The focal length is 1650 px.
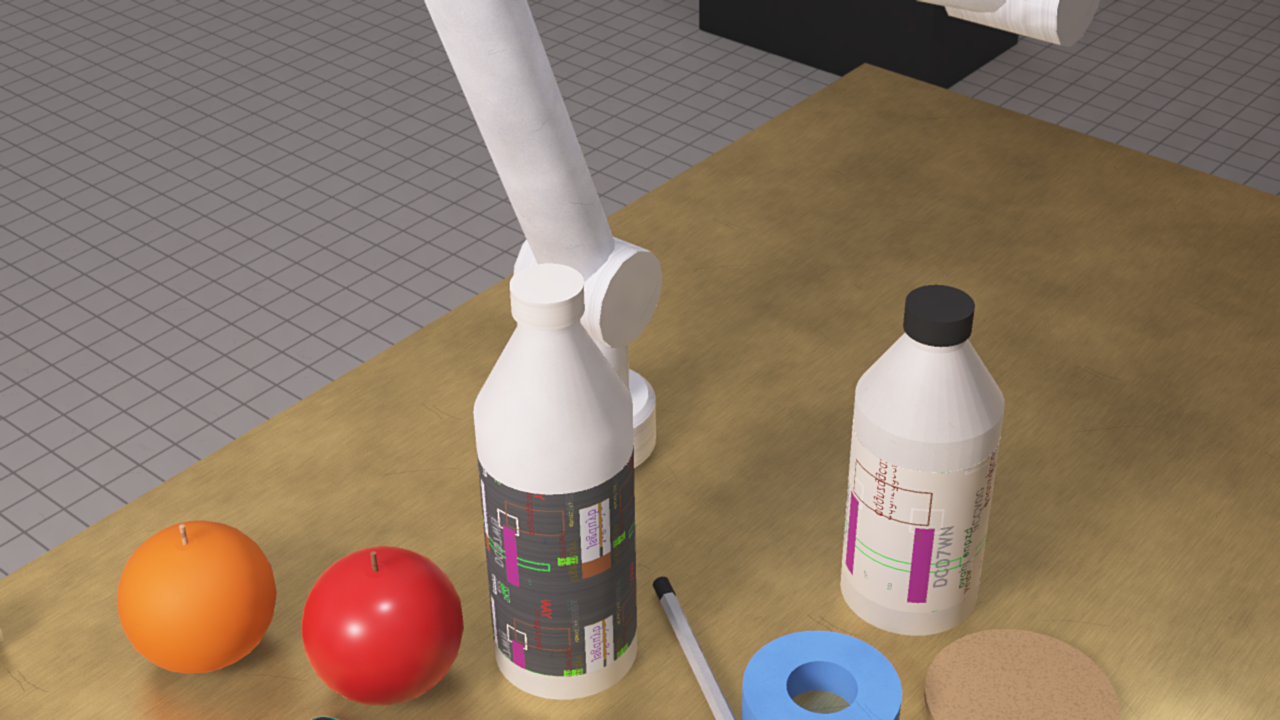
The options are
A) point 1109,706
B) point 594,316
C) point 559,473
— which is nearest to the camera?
point 559,473

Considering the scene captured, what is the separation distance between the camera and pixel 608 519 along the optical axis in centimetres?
70.8

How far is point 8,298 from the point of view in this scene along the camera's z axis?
2.240m

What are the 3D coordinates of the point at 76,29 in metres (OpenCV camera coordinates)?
(-1.013, -0.594, 2.967)

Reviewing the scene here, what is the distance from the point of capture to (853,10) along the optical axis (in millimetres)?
2686

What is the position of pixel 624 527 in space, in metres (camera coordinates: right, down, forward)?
(-0.007, 0.073, 0.721)

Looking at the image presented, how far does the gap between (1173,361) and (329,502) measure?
494 mm

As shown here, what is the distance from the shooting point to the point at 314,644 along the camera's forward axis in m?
0.728

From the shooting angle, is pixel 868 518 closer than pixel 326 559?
Yes

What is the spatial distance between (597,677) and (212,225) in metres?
1.777

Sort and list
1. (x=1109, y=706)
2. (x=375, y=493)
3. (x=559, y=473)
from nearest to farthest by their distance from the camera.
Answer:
(x=559, y=473) < (x=1109, y=706) < (x=375, y=493)

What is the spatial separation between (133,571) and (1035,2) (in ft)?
1.569

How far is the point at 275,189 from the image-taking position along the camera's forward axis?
2.478m

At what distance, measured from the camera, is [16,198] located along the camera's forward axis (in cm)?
246.6

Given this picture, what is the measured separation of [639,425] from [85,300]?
5.102 feet

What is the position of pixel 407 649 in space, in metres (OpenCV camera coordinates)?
(-0.101, 0.126, 0.720)

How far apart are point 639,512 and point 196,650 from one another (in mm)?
240

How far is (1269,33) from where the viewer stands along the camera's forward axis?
2.891m

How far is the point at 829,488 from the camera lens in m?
0.880

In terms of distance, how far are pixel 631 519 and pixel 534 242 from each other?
0.515ft

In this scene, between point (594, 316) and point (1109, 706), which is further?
point (594, 316)

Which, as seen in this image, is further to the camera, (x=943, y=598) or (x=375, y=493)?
(x=375, y=493)

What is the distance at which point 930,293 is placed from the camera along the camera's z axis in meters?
0.726
